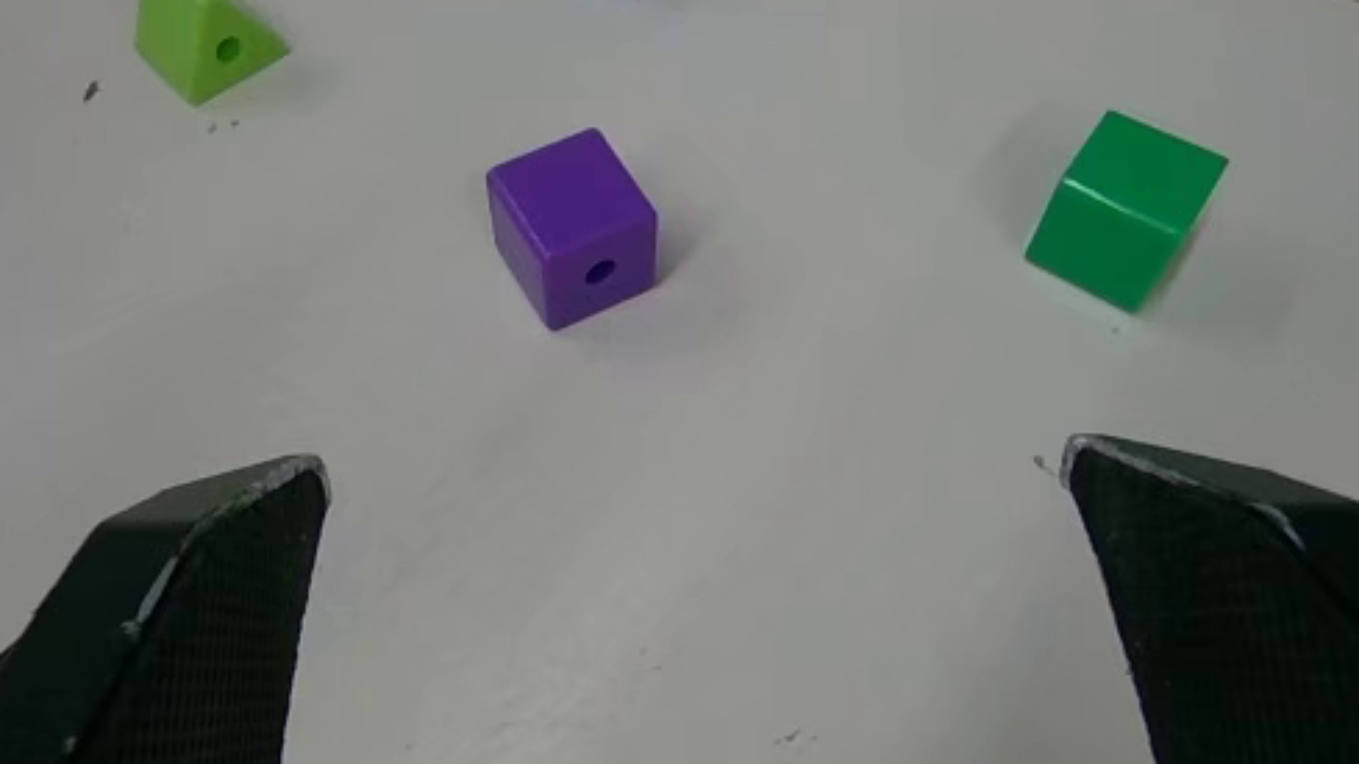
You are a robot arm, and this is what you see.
Compared to the lime green block at (201, 37), is the purple block at (573, 218) down or up on screen?
down

Looking at the gripper camera image, is the purple block at (573, 218) narrower than 0.72 in?
No.

On the image's horizontal axis, does the purple block at (573, 218) fall left or right of the lime green block at (201, 37)?
right

